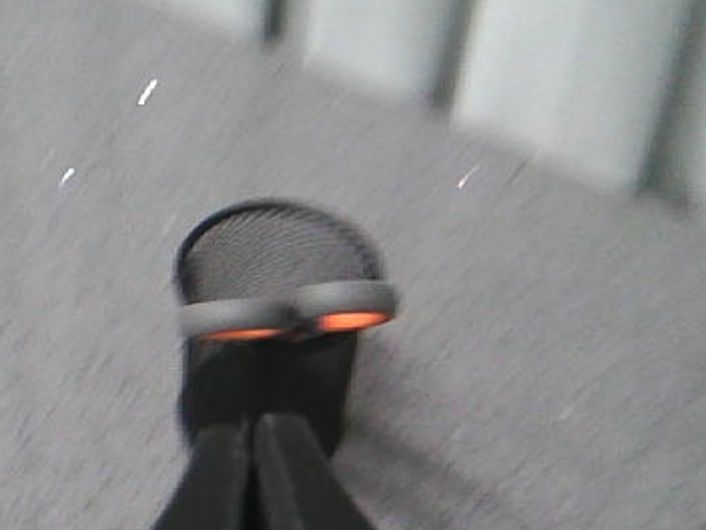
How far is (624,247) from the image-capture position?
60.3 cm

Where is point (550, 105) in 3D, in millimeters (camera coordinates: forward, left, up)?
(641, -125, 102)

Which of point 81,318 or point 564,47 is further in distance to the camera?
point 564,47

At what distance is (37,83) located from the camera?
0.649m

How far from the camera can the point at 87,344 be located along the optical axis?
495 mm

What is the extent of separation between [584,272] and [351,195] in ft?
0.469

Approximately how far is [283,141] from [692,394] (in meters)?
0.283

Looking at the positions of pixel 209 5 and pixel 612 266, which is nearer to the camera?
pixel 612 266

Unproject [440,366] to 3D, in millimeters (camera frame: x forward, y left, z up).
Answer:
(517, -45, -52)

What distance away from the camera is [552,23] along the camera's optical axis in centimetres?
60.8

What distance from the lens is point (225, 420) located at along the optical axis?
42.4cm

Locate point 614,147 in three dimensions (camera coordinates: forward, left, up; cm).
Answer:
(65.0, -16.7, 7.6)

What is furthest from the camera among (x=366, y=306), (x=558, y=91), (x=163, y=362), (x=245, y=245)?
(x=558, y=91)

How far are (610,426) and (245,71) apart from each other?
0.348 m

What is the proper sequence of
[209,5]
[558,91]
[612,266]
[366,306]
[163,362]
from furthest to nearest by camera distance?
1. [209,5]
2. [558,91]
3. [612,266]
4. [163,362]
5. [366,306]

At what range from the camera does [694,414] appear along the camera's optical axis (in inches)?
20.36

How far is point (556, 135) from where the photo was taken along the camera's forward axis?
651 mm

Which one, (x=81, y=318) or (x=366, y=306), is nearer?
(x=366, y=306)

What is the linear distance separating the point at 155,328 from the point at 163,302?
0.019 meters

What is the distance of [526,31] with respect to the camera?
623mm

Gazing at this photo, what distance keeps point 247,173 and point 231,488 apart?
0.525 metres

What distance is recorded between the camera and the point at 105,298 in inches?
20.46

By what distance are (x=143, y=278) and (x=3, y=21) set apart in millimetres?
283
